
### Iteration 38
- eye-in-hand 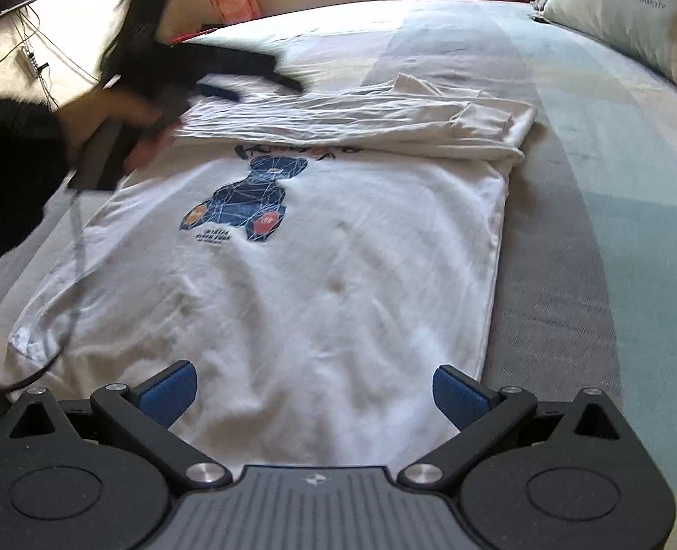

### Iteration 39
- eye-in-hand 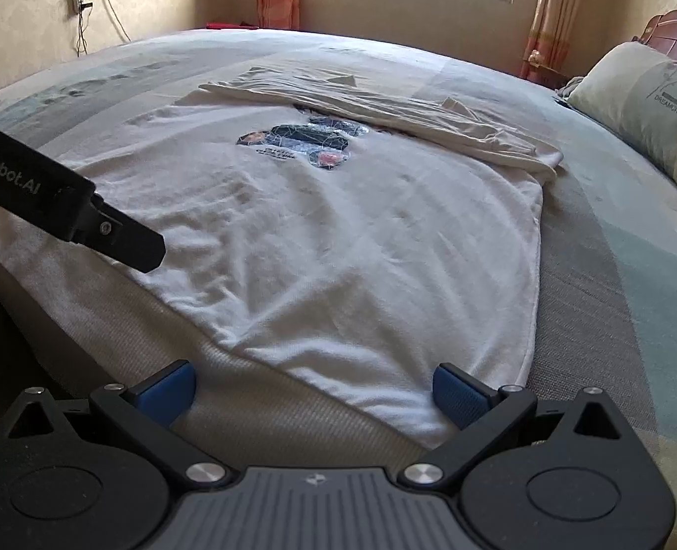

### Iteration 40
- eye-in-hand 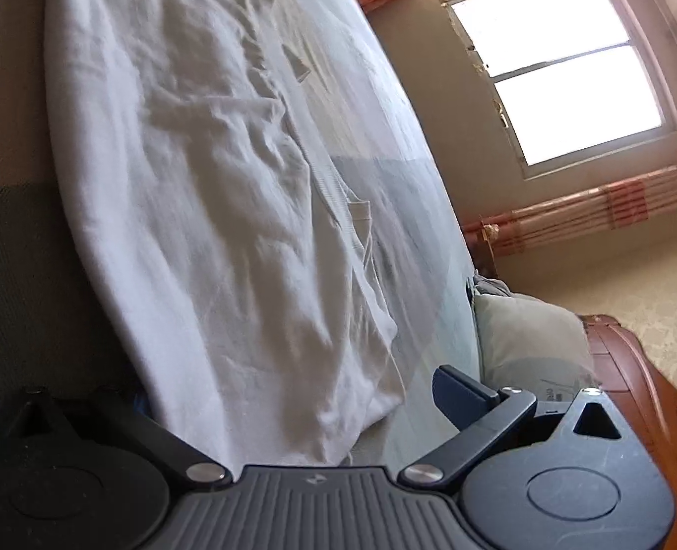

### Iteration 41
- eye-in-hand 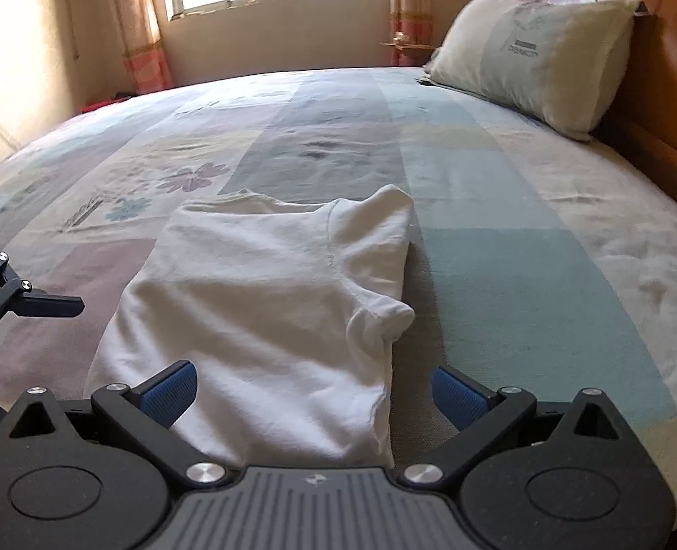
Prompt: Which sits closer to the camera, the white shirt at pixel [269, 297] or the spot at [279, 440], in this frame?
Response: the spot at [279, 440]

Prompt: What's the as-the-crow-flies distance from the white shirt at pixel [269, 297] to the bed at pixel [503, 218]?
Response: roughly 263 mm

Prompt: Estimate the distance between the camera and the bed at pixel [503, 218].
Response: roughly 360 mm

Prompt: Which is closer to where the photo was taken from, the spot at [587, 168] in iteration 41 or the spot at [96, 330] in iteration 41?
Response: the spot at [96, 330] in iteration 41

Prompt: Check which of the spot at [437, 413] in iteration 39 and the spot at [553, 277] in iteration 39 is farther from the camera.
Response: the spot at [553, 277] in iteration 39

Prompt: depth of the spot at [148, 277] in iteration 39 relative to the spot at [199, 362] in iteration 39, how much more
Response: roughly 27 mm

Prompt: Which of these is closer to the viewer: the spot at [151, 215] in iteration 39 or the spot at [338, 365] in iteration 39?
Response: the spot at [338, 365] in iteration 39

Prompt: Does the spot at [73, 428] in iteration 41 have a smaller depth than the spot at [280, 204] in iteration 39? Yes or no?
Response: yes

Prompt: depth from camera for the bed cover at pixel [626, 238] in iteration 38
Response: roughly 218 mm

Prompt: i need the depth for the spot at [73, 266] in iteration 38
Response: roughly 312 mm

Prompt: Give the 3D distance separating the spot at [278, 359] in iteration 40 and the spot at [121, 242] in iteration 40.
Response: roughly 96 mm

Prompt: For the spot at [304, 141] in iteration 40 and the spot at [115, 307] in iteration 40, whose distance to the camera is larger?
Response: the spot at [304, 141] in iteration 40

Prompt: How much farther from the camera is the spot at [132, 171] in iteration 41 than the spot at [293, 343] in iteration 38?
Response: 332 mm

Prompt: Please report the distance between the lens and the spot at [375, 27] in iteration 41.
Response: roughly 2028 mm

